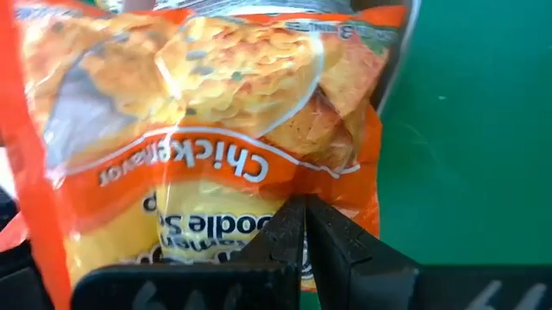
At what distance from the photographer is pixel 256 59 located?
92 mm

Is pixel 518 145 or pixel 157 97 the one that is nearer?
pixel 157 97

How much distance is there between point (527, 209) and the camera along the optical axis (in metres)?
0.15

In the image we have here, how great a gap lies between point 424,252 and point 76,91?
0.20m

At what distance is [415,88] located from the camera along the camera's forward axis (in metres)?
0.16

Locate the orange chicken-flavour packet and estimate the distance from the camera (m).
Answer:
[216, 129], 0.093 m

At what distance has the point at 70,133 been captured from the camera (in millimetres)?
91

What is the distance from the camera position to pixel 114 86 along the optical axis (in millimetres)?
94

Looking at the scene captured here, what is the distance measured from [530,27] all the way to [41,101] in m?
0.21

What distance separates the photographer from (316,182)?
0.351 feet

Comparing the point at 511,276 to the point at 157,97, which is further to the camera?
the point at 157,97

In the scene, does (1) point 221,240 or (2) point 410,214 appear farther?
(2) point 410,214

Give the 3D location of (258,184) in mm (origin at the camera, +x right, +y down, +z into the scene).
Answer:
(-7, 10, 100)

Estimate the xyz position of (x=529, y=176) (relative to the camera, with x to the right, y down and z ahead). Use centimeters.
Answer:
(13.1, 1.0, 14.4)

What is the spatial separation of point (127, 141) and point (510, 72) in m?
0.18

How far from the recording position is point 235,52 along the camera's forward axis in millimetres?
94

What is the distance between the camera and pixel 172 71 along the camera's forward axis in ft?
0.31

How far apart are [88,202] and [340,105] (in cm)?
9.2
